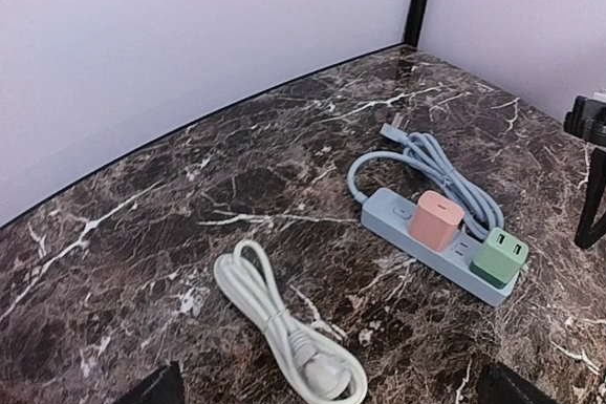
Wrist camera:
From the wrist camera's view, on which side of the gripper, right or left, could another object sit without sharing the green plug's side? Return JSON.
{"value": "left"}
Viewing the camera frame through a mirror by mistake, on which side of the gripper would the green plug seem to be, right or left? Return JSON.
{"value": "left"}
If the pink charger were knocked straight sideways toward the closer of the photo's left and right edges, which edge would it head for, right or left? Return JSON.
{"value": "right"}
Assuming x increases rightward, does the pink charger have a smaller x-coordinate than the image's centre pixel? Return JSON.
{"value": "no"}
